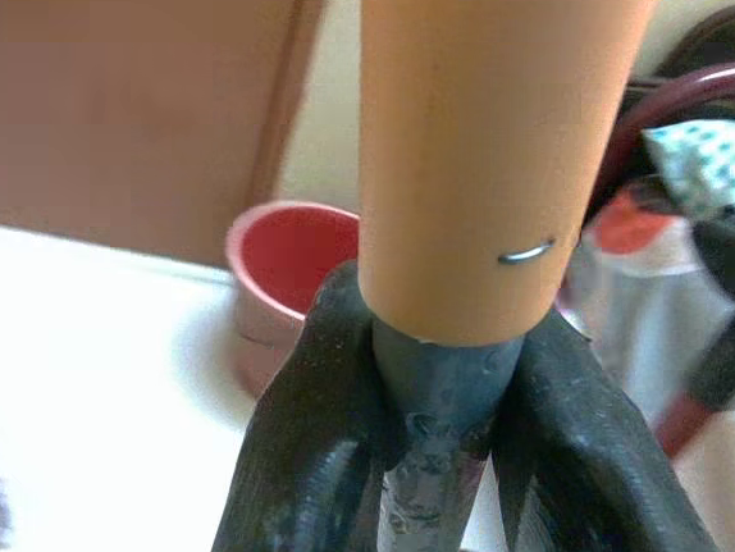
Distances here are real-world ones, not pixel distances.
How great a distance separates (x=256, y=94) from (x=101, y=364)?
0.49 meters

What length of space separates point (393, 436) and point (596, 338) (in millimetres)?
751

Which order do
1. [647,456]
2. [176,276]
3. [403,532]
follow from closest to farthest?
[647,456] < [403,532] < [176,276]

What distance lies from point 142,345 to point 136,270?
16.4 cm

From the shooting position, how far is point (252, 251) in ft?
2.66

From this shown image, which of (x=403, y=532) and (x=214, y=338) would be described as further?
(x=214, y=338)

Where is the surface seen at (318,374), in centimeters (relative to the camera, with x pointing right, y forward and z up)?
(-0.6, 6.4, -1.2)

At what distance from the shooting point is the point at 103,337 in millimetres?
869

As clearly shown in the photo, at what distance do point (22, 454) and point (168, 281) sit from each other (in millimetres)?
363

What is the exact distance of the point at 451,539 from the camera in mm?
94

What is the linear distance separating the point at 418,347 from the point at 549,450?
0.02 m

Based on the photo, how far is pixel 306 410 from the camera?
0.198 feet

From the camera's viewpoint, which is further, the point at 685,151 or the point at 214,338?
the point at 214,338

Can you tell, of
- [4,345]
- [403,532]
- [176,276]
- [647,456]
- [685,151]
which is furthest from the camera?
[176,276]

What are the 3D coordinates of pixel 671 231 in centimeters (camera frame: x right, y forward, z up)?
(40.7, 68.2, 6.0)

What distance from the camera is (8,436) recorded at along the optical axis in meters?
0.73

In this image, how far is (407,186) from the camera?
5.9cm

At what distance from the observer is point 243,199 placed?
92.5 centimetres

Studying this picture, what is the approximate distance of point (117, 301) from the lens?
0.92 meters

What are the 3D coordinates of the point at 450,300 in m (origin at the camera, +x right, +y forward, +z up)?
(0.009, 0.057, -0.003)

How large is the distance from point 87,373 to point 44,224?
0.960ft

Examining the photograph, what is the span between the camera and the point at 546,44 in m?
0.05

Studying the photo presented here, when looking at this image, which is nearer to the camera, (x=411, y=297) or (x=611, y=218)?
(x=411, y=297)
